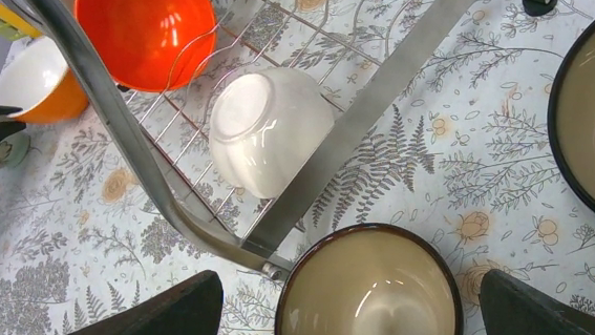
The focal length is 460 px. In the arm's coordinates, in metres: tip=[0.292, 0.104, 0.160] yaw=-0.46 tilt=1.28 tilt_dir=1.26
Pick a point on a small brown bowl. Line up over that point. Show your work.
Small brown bowl: pixel (368, 318)
Spot straight below the gripper: (460, 332)
Error right in the image ≈ -0.060 m
Error up in the image ≈ 0.014 m
Image right, in the arm's axes = (cos(yaw), sin(yaw)) = (cos(-0.46), sin(-0.46)) = (0.896, -0.444)
Image up, in the arm's axes = (-sin(yaw), cos(yaw)) = (0.444, 0.896)
Move = error right × image right + error up × image up = -0.060 × (0.896, -0.444) + 0.014 × (0.444, 0.896) = (-0.048, 0.039) m
Target = tip + move = (0.292, 0.104) + (-0.048, 0.039) = (0.244, 0.143) m
Distance to move = √((-0.048)² + 0.039²) = 0.062 m
Lined up before the move (within 0.02 m)? 0.062 ≥ 0.02, so no
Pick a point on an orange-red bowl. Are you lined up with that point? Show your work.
Orange-red bowl: pixel (143, 8)
Spot straight below the gripper: (460, 332)
Error right in the image ≈ -0.232 m
Error up in the image ≈ 0.284 m
Image right, in the arm's axes = (cos(yaw), sin(yaw)) = (cos(-0.46), sin(-0.46)) = (0.896, -0.444)
Image up, in the arm's axes = (-sin(yaw), cos(yaw)) = (0.444, 0.896)
Move = error right × image right + error up × image up = -0.232 × (0.896, -0.444) + 0.284 × (0.444, 0.896) = (-0.082, 0.357) m
Target = tip + move = (0.292, 0.104) + (-0.082, 0.357) = (0.210, 0.461) m
Distance to move = √((-0.082)² + 0.357²) = 0.366 m
Lined up (within 0.02 m)? 0.366 ≥ 0.02, so no
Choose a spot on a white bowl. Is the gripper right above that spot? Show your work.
White bowl: pixel (272, 119)
Spot straight below the gripper: (460, 332)
Error right in the image ≈ -0.089 m
Error up in the image ≈ 0.130 m
Image right, in the arm's axes = (cos(yaw), sin(yaw)) = (cos(-0.46), sin(-0.46)) = (0.896, -0.444)
Image up, in the arm's axes = (-sin(yaw), cos(yaw)) = (0.444, 0.896)
Move = error right × image right + error up × image up = -0.089 × (0.896, -0.444) + 0.130 × (0.444, 0.896) = (-0.022, 0.156) m
Target = tip + move = (0.292, 0.104) + (-0.022, 0.156) = (0.270, 0.260) m
Distance to move = √((-0.022)² + 0.156²) = 0.158 m
Lined up (within 0.02 m)? 0.158 ≥ 0.02, so no
